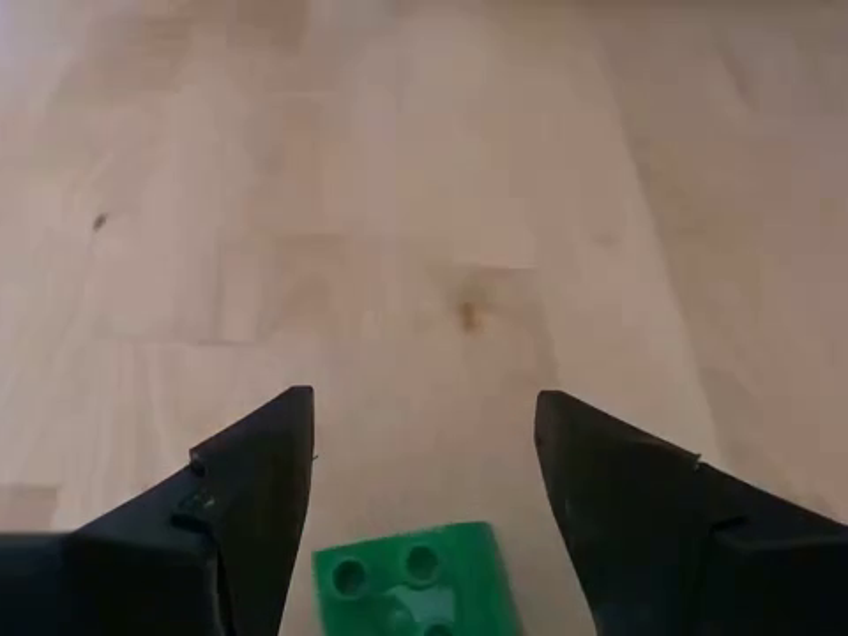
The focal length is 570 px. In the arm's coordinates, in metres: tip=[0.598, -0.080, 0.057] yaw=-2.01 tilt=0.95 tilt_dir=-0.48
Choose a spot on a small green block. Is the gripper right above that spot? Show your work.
Small green block: pixel (410, 575)
Where the gripper would land: (401, 504)
Offset right in the image: about 0.000 m
Offset up in the image: about -0.021 m
Image right, in the arm's axes = (cos(yaw), sin(yaw)) = (cos(-2.01), sin(-2.01)) = (-0.425, -0.905)
Image up, in the arm's axes = (-sin(yaw), cos(yaw)) = (0.905, -0.425)
Move = offset right * image right + offset up * image up = 0.000 * (-0.425, -0.905) + (-0.021) * (0.905, -0.425) = (-0.019, 0.009) m
Goal = tip + move = (0.598, -0.080) + (-0.019, 0.009) = (0.579, -0.071) m
Length of the move = sqrt((-0.019)^2 + 0.009^2) = 0.021 m
Lined up (within 0.02 m)? 0.021 >= 0.02, so no
